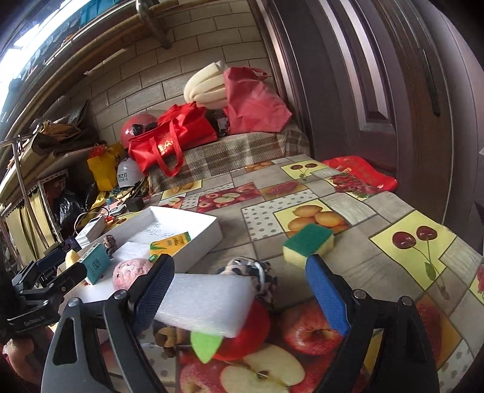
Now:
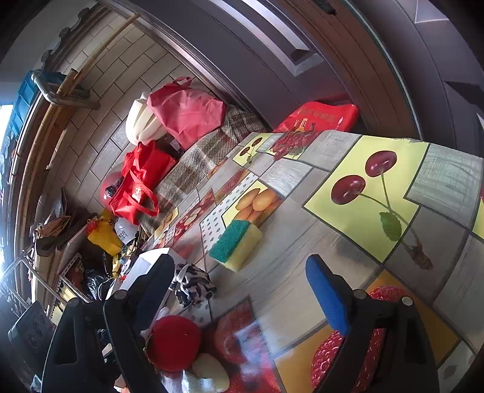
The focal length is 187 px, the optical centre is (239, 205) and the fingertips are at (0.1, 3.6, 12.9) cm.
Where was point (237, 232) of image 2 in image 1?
[321, 236]
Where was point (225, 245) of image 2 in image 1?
[309, 242]
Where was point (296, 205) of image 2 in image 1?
[363, 235]
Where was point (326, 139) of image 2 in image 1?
[389, 198]
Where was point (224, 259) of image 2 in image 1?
[307, 255]
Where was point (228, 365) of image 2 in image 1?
[302, 355]
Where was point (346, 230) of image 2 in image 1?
[404, 265]
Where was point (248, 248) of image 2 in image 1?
[321, 253]
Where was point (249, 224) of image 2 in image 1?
[331, 234]
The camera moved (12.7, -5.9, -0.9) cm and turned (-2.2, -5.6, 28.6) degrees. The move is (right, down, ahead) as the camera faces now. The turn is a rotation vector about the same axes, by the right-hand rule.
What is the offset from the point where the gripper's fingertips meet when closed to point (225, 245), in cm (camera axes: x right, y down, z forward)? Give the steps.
Same point in image 1: (309, 242)
Lens distortion: small
Without the rotation = (309, 242) rotated by (2.2, 5.6, -28.6) degrees = (338, 192)
Shift in x = 338 - 225 = 113 px
Pixels from centre = 338 - 239 = 99 px
Depth = (focal length * move right - pixels from centre * move ahead) / shift = (187 * 12.7 - 99 * (-0.9)) / 113 = (2374.9 - (-89.1)) / 113 = 2464 / 113 = 21.8 cm
Right of the camera = (x - centre x) * depth / focal length = (225 - 239) * 21.8 / 187 = -1.6 cm
Down from the camera = (y - centre y) * depth / focal length = (245 - 205) * 21.8 / 187 = 4.7 cm
From the fingertips = (right, down, depth) - fingertips = (-1.6, 4.7, 21.8) - (0.1, 3.6, 12.9) = (-1.7, 1.1, 8.9) cm
If I closed now, would that point be between the fingertips? no
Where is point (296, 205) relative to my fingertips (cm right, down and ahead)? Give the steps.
Same point in image 1: (363, 235)
Lens distortion: too large to triangulate
Estimated depth ≈ 21.2 cm
Right of the camera ≈ 6.7 cm
Down from the camera ≈ 0.0 cm
From the fingertips = (right, down, depth) - fingertips = (6.7, 0.0, 21.2) - (0.1, 3.6, 12.9) = (6.6, -3.6, 8.3) cm
If I closed now, would that point be between the fingertips? no
